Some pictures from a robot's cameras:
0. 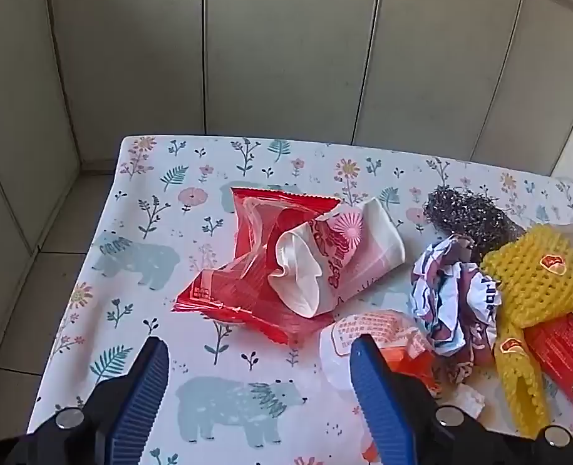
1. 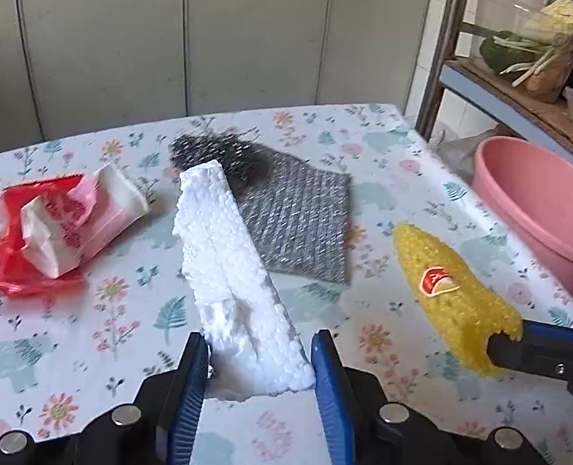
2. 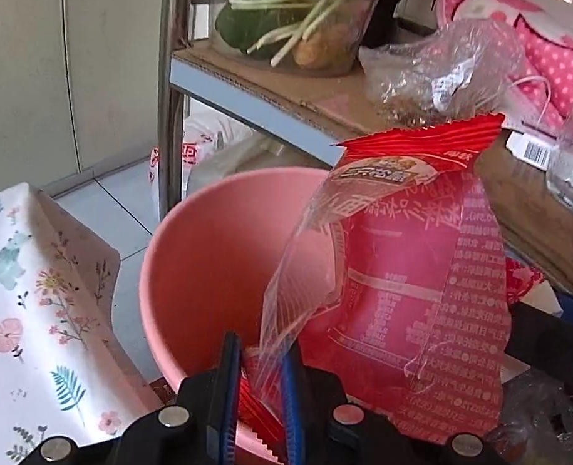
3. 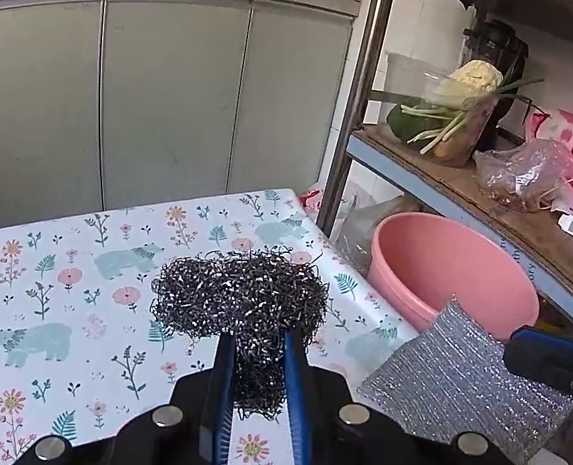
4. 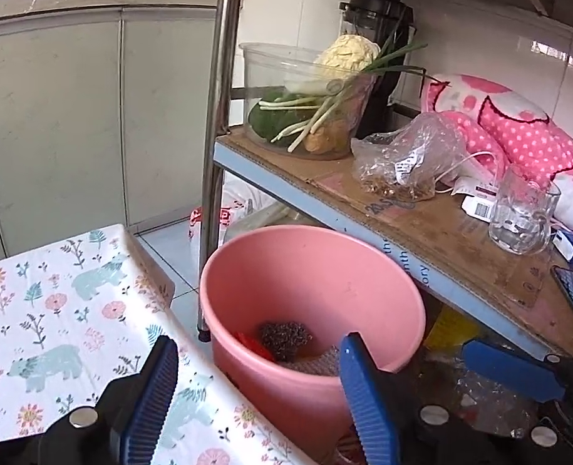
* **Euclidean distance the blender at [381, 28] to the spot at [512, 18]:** 270 mm
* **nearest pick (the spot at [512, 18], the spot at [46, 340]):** the spot at [46, 340]
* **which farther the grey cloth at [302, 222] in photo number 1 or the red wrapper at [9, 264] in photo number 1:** the grey cloth
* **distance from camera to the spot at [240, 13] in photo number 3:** 915 mm
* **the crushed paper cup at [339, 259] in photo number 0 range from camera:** 227 mm
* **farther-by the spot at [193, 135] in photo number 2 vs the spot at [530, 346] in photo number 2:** 767 mm
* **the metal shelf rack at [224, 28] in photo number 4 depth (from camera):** 551 mm
